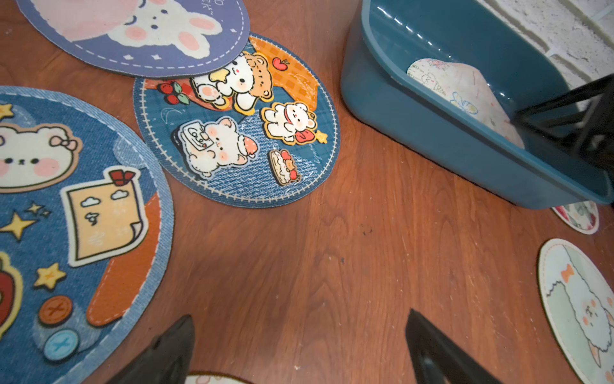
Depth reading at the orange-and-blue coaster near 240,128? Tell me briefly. Roughly 7.3 inches from the viewpoint.
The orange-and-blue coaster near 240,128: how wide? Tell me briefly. Approximately 6.8 inches.
